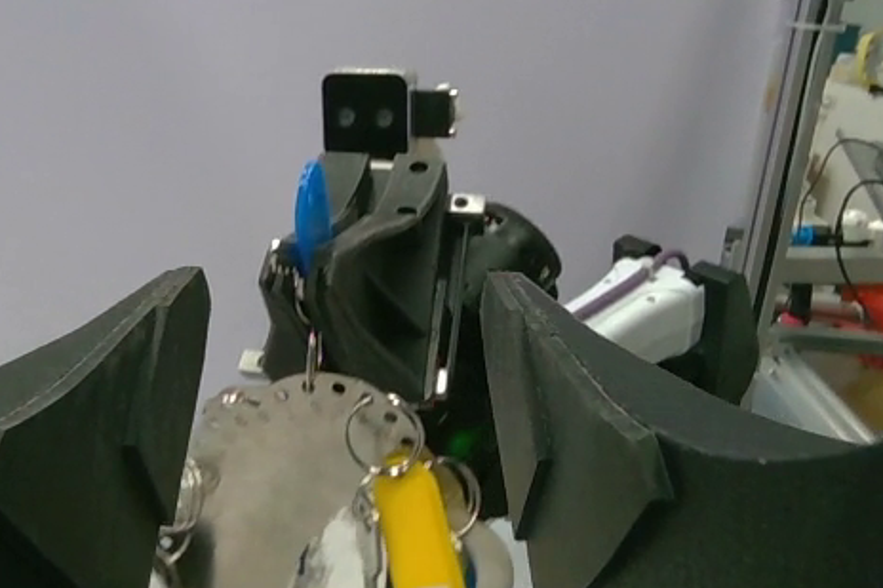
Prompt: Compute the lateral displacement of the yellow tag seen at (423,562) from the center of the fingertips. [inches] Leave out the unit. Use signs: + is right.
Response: 0.8

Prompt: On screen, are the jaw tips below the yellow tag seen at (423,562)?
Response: no

